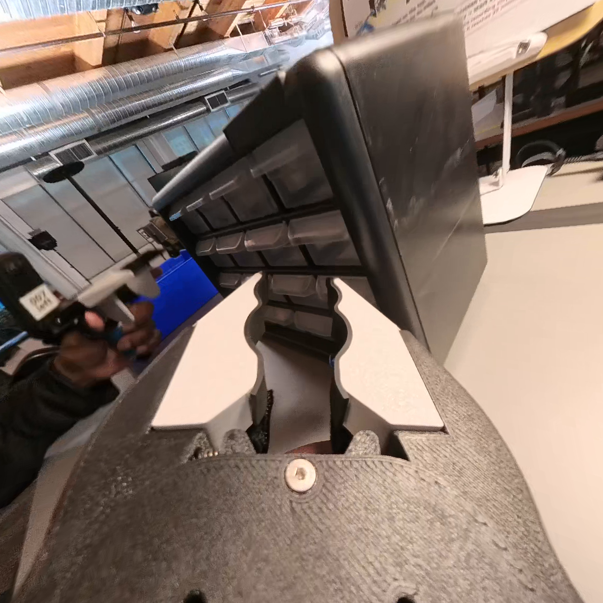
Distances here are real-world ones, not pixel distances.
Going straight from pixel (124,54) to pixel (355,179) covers 630.5 cm.
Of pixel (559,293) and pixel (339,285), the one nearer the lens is pixel (339,285).
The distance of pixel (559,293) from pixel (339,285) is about 21.6 cm.
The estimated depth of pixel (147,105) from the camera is 449.0 cm.
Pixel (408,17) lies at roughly 35.0 cm from the camera.
